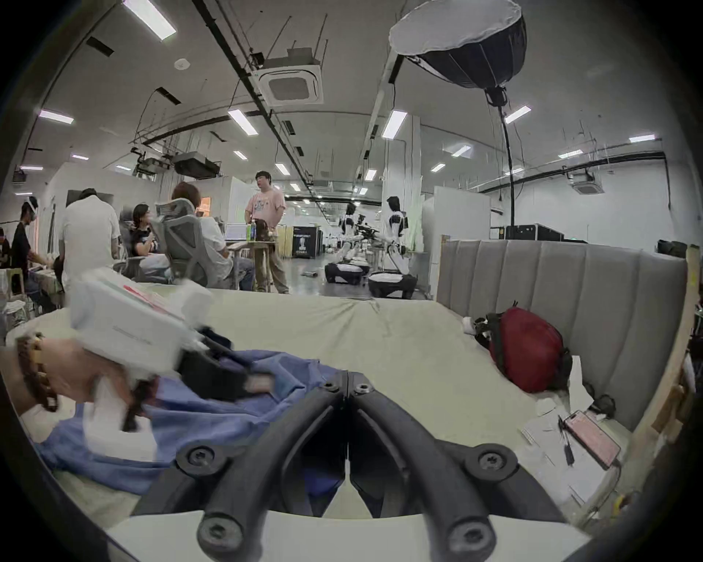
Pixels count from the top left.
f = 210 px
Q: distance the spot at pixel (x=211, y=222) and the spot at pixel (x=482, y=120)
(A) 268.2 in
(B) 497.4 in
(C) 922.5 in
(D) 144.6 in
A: (A)
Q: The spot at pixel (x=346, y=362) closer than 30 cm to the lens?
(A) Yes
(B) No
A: (B)
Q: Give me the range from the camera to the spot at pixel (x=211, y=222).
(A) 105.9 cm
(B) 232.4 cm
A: (A)
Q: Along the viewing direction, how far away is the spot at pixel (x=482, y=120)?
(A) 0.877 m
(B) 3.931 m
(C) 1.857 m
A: (B)
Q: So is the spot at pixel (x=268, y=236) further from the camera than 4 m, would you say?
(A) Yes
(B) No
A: (B)
